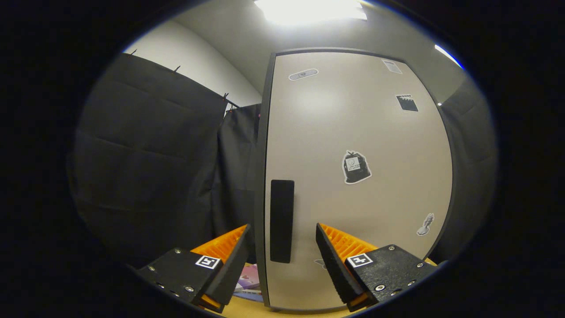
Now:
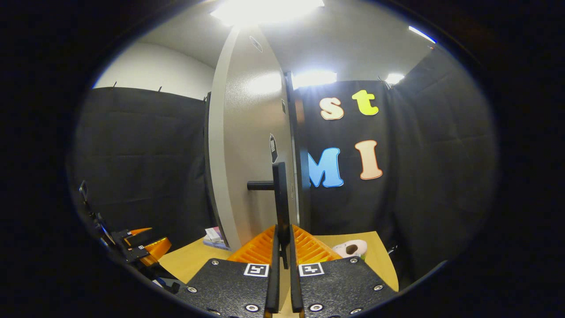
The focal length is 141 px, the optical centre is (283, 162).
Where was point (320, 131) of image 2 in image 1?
hidden
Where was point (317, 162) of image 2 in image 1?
hidden
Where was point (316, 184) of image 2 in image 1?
hidden
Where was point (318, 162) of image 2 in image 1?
hidden
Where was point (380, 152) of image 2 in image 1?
hidden
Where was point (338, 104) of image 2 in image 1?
hidden
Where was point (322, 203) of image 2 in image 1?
hidden
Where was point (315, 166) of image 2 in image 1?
hidden
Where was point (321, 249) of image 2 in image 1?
on the gripper
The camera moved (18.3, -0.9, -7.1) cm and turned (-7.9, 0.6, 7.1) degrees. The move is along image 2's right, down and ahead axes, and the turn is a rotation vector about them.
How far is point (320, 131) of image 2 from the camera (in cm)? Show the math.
In image 1: hidden, so can't triangulate
Depth ≈ 100.1 cm
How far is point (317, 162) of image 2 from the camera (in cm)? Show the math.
In image 1: hidden, so can't triangulate
Depth ≈ 97.6 cm
